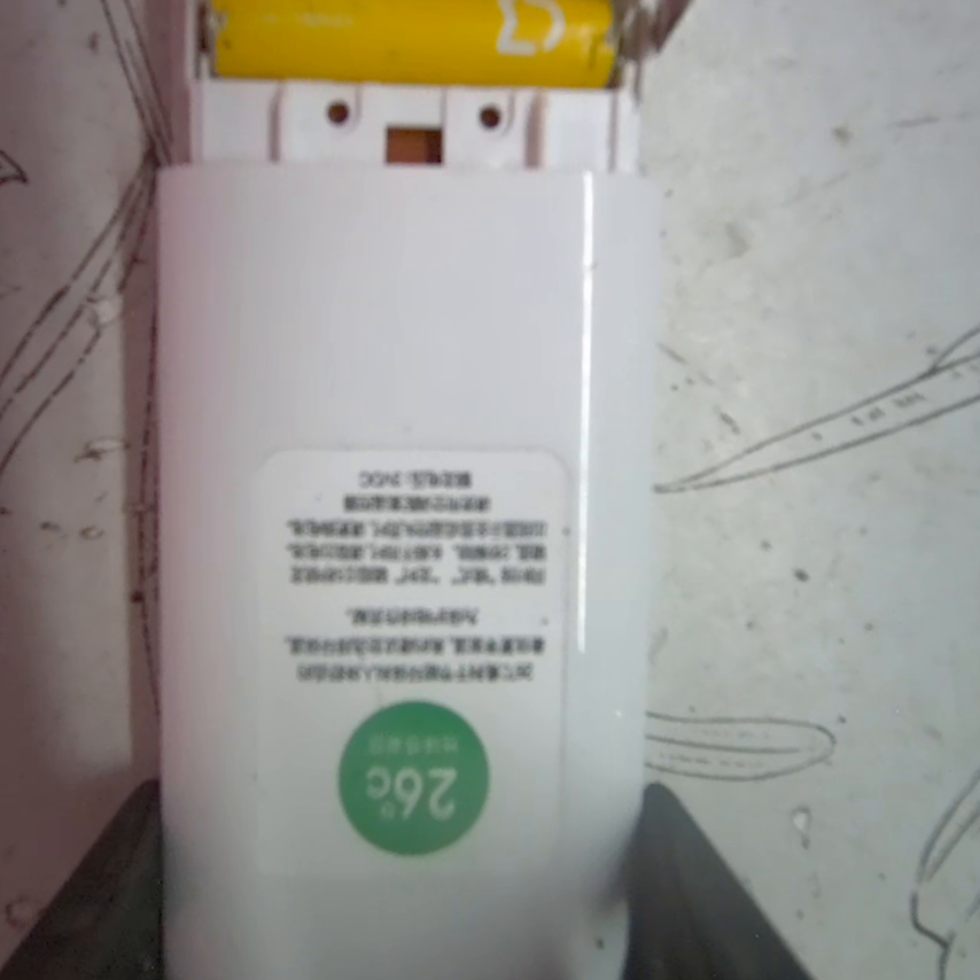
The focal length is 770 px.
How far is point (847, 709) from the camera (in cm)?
10.0
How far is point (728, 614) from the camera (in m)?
0.10
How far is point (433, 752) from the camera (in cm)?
7.9
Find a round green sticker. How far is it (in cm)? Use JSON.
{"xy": [414, 759], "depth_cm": 7.9}
